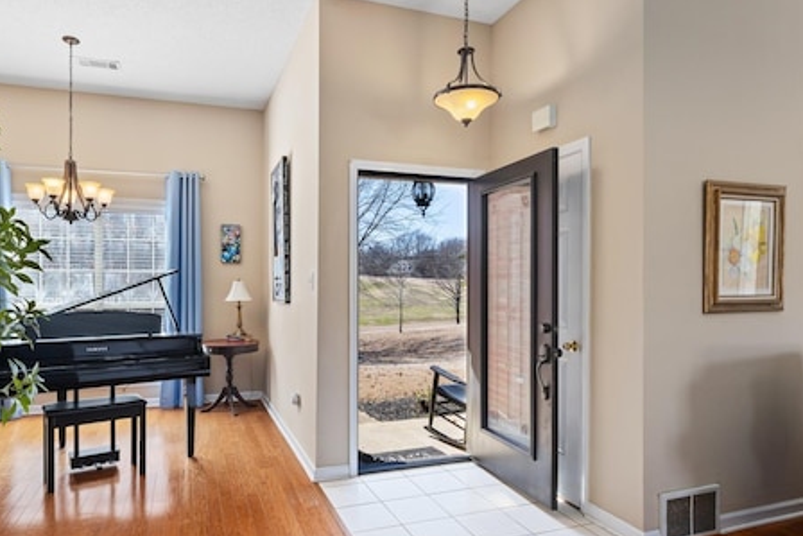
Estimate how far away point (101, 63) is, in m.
4.402
